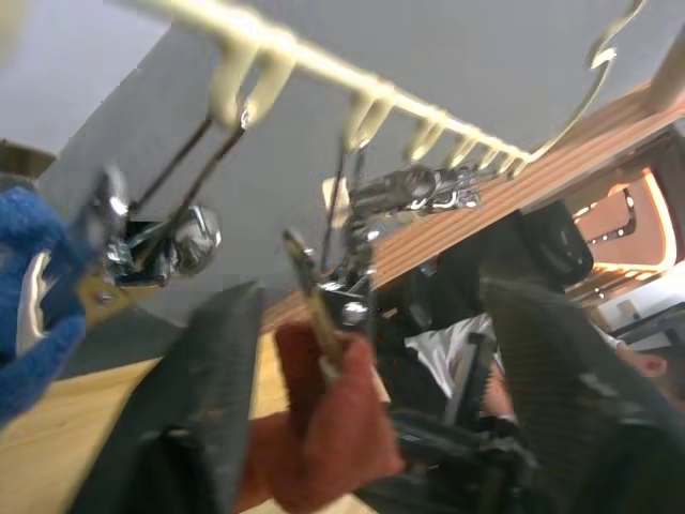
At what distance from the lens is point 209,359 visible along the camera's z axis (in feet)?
0.228

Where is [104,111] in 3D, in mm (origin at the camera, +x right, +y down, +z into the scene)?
(-477, -288, 846)

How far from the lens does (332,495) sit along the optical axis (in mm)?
102

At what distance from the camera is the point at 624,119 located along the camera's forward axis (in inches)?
15.53

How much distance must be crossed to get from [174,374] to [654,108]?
1.569 ft

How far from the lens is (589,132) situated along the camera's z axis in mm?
411

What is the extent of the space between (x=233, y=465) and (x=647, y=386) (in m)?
0.067

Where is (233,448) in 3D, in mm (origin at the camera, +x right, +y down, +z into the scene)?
(-18, 33, 71)

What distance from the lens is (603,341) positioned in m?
0.071

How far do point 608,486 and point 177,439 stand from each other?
0.063 metres

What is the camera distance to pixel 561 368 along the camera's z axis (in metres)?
0.069

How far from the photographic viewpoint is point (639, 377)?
0.211 ft

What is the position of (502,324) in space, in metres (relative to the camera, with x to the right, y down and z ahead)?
(0.037, 0.016, 0.094)

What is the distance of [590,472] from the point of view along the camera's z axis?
0.203ft

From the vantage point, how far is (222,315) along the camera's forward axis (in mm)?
83

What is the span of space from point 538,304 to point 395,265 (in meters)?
0.424
